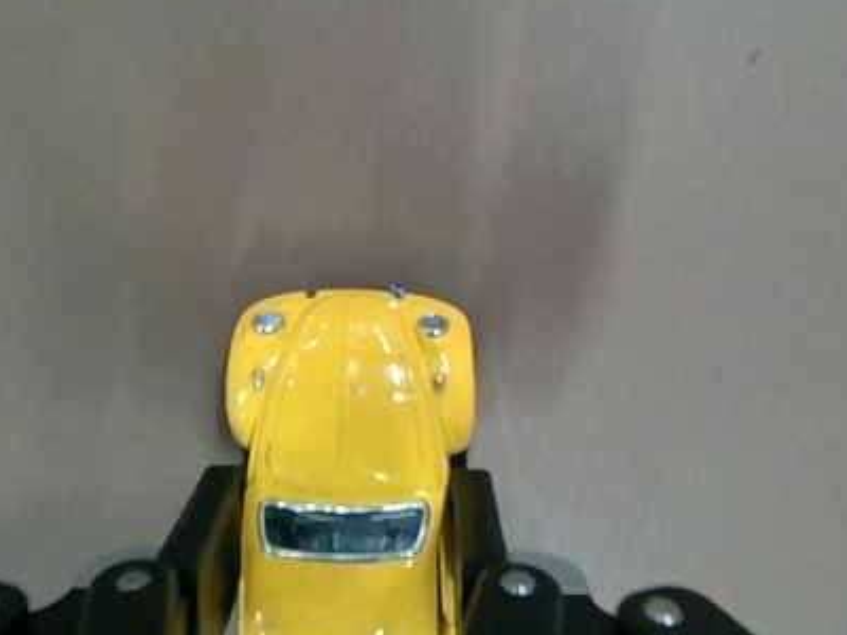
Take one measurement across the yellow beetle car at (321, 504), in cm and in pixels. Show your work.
Actual size: about 3.3 cm
Edge pixels: (244, 504), (443, 504)
Apparent size = 443 - 244 = 199 px
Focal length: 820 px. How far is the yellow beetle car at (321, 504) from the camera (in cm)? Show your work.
Depth = focal length * actual size / apparent size = 820 * 3.3 / 199 = 13.6 cm
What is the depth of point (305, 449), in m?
0.13
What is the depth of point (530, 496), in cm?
17.3
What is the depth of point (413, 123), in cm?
16.5
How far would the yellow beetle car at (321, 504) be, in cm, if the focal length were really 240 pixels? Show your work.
Depth = focal length * actual size / apparent size = 240 * 3.3 / 199 = 4.0 cm
